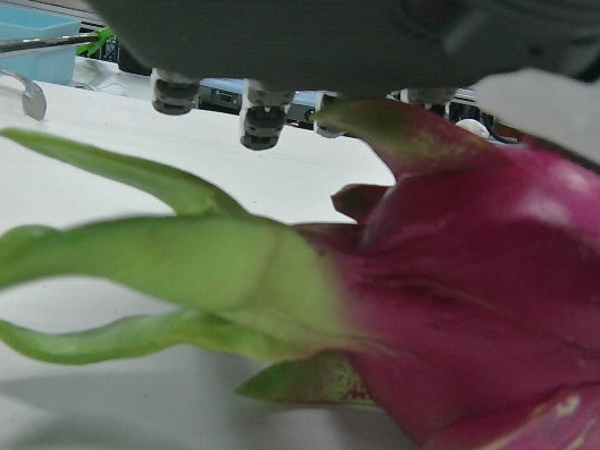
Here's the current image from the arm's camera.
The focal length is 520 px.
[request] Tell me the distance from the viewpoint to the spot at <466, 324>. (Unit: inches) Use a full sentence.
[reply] From the viewpoint of this photo, the spot at <466, 324> is 4.1 inches away.
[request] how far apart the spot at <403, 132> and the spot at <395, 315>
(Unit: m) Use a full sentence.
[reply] The vector from the spot at <403, 132> to the spot at <395, 315> has a length of 0.038 metres.
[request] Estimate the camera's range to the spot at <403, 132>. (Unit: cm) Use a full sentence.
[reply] In camera coordinates, the spot at <403, 132> has a depth of 10.7 centimetres.
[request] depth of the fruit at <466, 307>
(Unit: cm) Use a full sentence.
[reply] The estimated depth of the fruit at <466, 307> from the camera is 10.3 centimetres.
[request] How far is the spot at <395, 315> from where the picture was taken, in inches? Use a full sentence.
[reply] The distance from the camera to the spot at <395, 315> is 4.3 inches.
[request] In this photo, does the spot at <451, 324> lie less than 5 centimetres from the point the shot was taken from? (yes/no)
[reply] no
